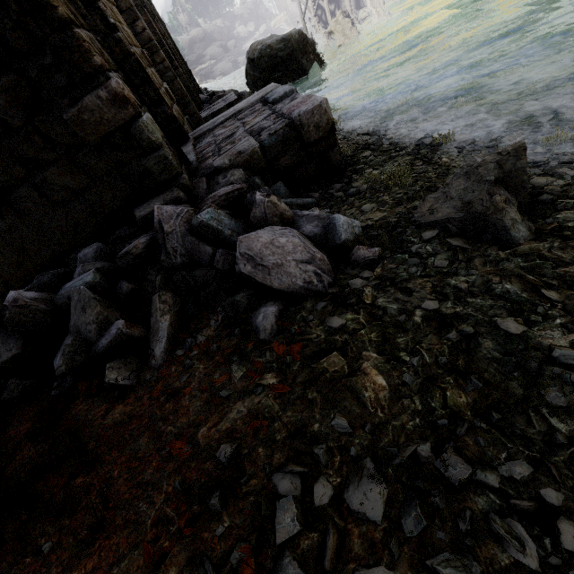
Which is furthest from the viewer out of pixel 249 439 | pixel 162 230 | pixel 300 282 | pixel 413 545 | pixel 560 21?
pixel 560 21

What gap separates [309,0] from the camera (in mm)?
33969

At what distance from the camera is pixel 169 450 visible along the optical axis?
176 cm

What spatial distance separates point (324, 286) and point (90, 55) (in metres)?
3.45

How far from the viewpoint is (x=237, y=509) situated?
1.43m

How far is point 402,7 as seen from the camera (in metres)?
22.9

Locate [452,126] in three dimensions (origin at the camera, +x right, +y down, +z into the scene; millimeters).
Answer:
(3131, -3046, 5430)

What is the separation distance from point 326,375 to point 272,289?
103 cm

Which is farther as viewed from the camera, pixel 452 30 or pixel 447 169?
pixel 452 30

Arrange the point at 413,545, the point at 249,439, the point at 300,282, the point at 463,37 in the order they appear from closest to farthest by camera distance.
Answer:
the point at 413,545 → the point at 249,439 → the point at 300,282 → the point at 463,37

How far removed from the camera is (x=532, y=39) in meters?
8.23

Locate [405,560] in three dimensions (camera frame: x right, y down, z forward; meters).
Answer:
(0.48, 1.10, 1.15)

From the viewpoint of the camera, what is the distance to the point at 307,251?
2.71 m

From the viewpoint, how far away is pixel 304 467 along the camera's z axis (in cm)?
147

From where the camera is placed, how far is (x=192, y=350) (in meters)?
2.44

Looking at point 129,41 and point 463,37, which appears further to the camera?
point 463,37

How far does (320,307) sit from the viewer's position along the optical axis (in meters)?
2.45

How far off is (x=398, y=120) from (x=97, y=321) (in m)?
7.38

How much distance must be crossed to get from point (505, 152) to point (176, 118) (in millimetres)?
5871

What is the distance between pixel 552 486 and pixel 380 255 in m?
1.94

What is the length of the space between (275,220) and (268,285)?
0.98 metres

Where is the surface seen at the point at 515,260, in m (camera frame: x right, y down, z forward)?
(1.85, -0.21, 2.32)

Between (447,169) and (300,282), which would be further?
(447,169)
